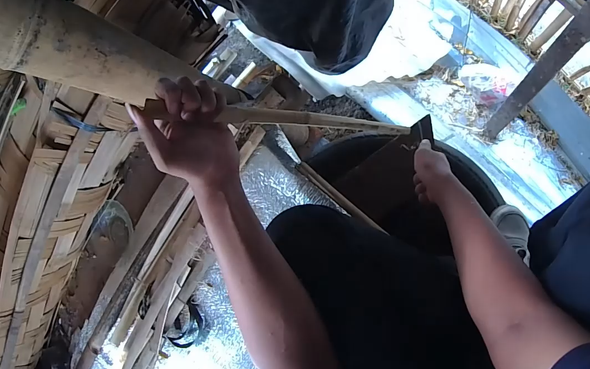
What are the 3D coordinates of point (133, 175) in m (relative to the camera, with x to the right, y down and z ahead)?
(-0.365, -0.015, 0.702)

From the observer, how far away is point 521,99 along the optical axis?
0.71m

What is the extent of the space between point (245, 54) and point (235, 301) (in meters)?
1.13

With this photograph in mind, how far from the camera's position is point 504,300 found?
0.984 ft

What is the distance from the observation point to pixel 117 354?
0.67 meters

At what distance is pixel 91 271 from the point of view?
2.279 ft

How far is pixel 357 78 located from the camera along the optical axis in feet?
3.12

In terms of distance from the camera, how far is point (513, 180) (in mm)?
887

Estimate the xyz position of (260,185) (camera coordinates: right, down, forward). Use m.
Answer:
(-0.058, 0.002, 0.581)

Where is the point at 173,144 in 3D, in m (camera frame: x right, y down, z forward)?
(-0.122, -0.037, 0.323)

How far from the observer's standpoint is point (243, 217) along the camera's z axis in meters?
0.36

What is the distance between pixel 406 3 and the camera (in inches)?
42.08

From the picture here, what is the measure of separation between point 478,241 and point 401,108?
0.69 m

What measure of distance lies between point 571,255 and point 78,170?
671 mm

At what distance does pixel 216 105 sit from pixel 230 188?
8.7cm

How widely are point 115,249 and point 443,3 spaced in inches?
48.31

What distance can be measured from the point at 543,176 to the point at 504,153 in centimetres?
17.1

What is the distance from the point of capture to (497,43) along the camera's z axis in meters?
0.93
